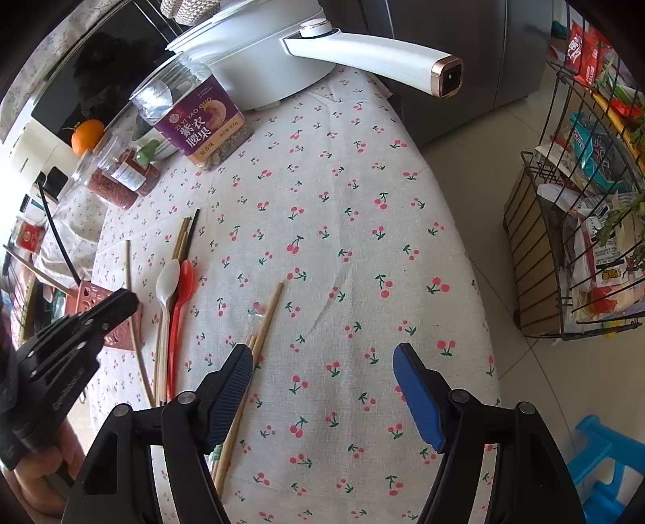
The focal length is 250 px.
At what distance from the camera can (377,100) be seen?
0.244 metres

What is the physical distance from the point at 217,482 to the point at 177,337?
157 millimetres

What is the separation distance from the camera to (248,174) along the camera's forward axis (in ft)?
0.864

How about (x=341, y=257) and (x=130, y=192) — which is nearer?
(x=341, y=257)

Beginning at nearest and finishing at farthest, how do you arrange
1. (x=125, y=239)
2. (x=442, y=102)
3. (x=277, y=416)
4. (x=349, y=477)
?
(x=349, y=477) < (x=277, y=416) < (x=125, y=239) < (x=442, y=102)

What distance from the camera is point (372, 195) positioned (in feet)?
0.684

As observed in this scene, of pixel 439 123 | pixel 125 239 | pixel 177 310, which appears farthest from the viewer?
pixel 439 123

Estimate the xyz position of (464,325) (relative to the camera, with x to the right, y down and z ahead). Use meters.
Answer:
(0.100, 0.030, 0.155)

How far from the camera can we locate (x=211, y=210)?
26.5cm

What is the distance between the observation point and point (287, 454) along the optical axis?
0.162 metres

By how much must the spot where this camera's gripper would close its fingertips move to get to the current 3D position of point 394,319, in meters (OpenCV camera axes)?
(0.049, -0.011, 0.043)

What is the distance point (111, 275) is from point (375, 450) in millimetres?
451

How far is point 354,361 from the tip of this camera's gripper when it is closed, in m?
0.052

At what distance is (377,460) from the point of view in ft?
0.469

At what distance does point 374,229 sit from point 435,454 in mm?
182

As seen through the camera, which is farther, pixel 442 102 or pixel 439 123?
pixel 439 123

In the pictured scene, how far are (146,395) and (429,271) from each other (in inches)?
13.09

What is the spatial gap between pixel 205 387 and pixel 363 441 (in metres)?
0.126

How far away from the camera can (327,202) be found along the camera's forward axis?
0.220 meters

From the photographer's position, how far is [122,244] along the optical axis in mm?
316

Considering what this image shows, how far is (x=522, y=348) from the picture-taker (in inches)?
14.90

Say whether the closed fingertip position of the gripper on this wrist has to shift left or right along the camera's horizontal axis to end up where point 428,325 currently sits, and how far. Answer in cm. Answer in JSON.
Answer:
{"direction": "right", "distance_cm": 7.2}

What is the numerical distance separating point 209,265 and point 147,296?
11.7 centimetres

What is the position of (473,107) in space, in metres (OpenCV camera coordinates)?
(0.407, -0.481, 0.457)

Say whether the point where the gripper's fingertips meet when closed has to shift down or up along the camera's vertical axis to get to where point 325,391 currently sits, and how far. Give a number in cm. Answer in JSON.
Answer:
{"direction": "down", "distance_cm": 4.3}

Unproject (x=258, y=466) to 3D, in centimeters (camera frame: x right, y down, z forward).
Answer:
(-5.6, 15.6, 16.4)

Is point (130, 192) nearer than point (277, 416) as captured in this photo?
No
